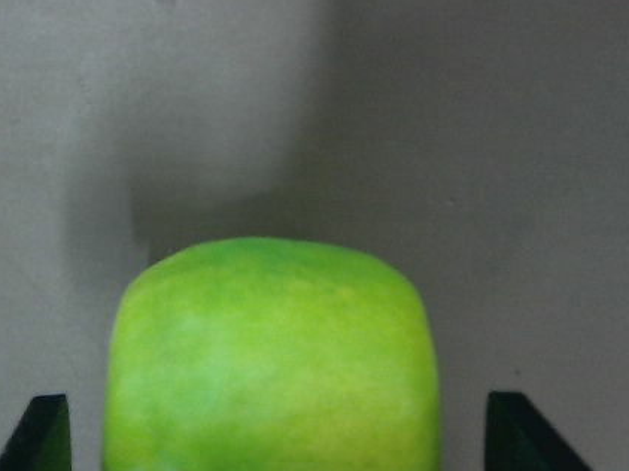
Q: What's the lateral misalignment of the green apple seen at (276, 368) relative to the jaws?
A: left 0.004 m
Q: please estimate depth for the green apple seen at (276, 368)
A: about 0.124 m
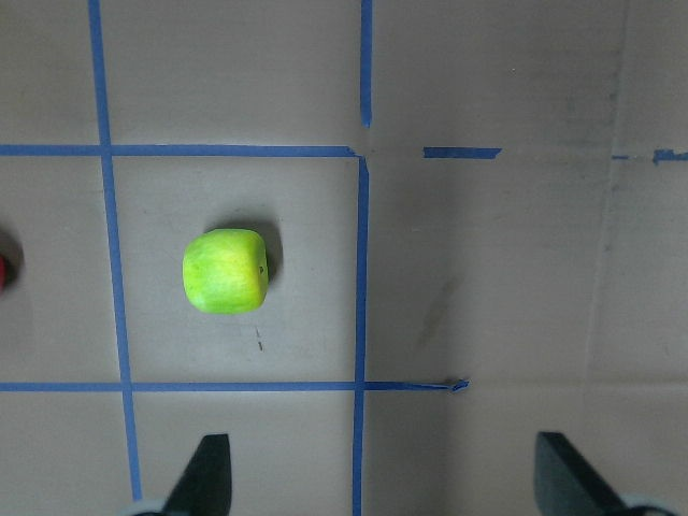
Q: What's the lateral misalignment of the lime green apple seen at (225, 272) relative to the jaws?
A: left 0.114 m
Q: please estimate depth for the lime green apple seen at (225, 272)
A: about 0.413 m
